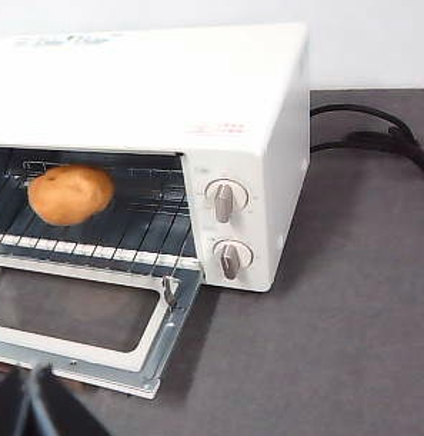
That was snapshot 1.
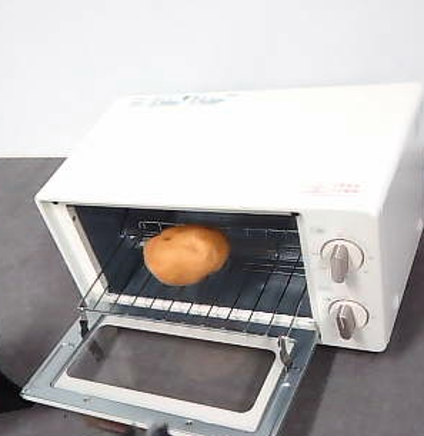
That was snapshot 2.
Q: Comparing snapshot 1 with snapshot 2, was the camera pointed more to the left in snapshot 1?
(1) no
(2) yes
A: 1
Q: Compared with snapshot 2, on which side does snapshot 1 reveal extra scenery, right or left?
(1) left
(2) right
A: 2
